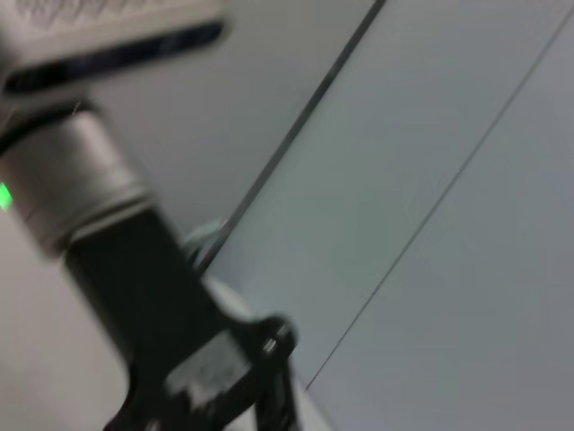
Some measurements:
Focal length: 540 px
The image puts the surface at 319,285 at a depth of 0.606m.
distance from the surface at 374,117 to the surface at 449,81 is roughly 0.088m
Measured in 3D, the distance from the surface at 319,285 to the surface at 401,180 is 0.146m.
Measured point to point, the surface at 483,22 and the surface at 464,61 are 0.042m apart.
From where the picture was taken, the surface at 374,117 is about 0.607m away.
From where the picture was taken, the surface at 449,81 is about 0.563m away.
